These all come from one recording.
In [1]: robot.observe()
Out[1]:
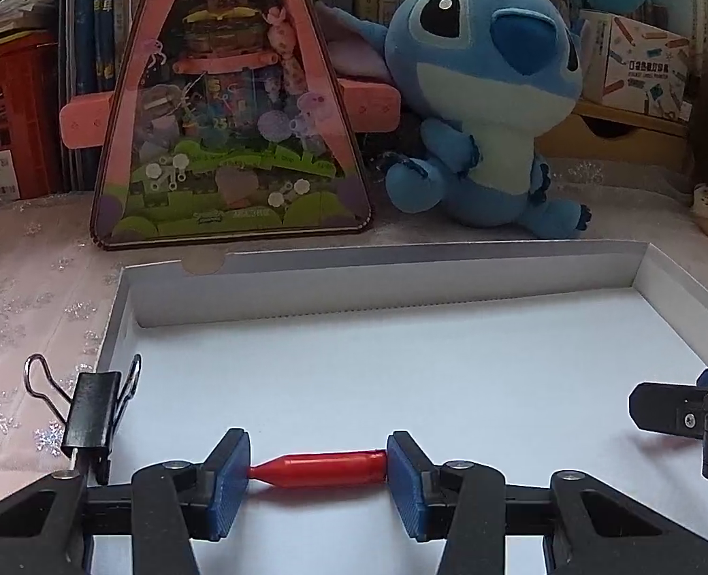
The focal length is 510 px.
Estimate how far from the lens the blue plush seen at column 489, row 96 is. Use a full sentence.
The depth of the blue plush seen at column 489, row 96 is 29.8 centimetres.
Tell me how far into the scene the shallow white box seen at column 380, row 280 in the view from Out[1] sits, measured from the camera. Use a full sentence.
The camera's distance to the shallow white box seen at column 380, row 280 in the view from Out[1] comes out to 24.7 centimetres.
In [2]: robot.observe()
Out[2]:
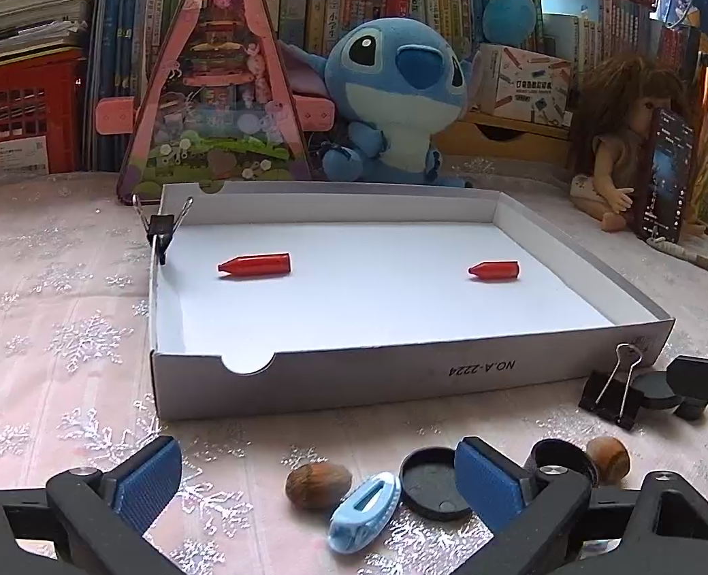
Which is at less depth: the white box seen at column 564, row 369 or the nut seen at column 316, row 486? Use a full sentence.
Of the white box seen at column 564, row 369 and the nut seen at column 316, row 486, the camera is closer to the nut.
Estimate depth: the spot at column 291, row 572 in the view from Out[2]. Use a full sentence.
The estimated depth of the spot at column 291, row 572 in the view from Out[2] from the camera is 14.4 centimetres.
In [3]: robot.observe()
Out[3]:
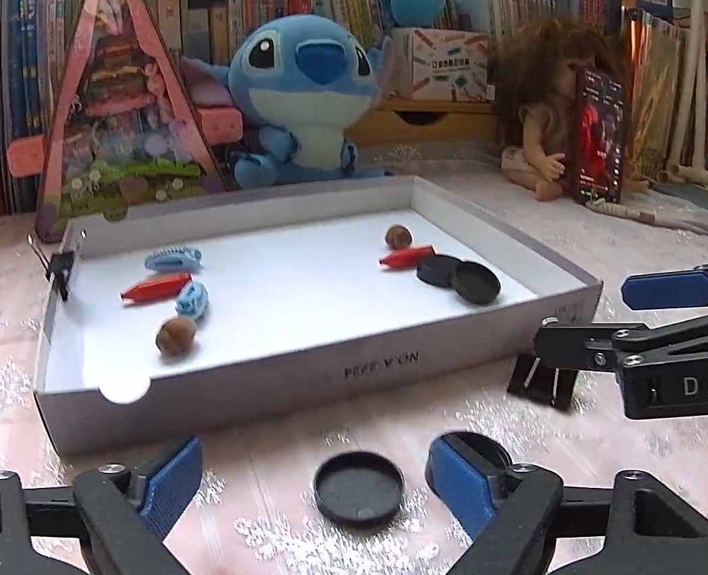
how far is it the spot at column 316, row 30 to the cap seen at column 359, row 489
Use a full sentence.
The distance from the spot at column 316, row 30 to the cap seen at column 359, row 489 is 40.5 centimetres.
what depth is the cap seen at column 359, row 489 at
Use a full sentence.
The camera is separated from the cap seen at column 359, row 489 by 17.6 centimetres.
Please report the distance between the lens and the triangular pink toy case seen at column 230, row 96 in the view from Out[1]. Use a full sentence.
Seen from the camera, the triangular pink toy case seen at column 230, row 96 in the view from Out[1] lies at a depth of 28.3 centimetres.
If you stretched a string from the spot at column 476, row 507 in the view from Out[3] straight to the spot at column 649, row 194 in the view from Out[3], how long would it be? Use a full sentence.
The Euclidean distance from the spot at column 476, row 507 in the view from Out[3] to the spot at column 649, row 194 in the view from Out[3] measures 64.5 centimetres.
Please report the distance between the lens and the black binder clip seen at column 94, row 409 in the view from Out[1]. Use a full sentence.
The z-distance from the camera to the black binder clip seen at column 94, row 409 in the view from Out[1] is 13.6 centimetres.
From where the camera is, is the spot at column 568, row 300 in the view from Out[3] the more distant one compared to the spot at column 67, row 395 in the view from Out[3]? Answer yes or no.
Yes
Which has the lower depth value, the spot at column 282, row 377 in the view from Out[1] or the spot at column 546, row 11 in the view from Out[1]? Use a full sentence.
Between the spot at column 546, row 11 in the view from Out[1] and the spot at column 282, row 377 in the view from Out[1], the nearer to the camera turns out to be the spot at column 282, row 377 in the view from Out[1].
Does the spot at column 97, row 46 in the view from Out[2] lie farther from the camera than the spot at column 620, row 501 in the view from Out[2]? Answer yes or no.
Yes
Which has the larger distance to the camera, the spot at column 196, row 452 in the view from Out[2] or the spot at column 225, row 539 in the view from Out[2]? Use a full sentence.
In terms of distance to the camera, between the spot at column 196, row 452 in the view from Out[2] and the spot at column 225, row 539 in the view from Out[2] the larger belongs to the spot at column 196, row 452 in the view from Out[2].
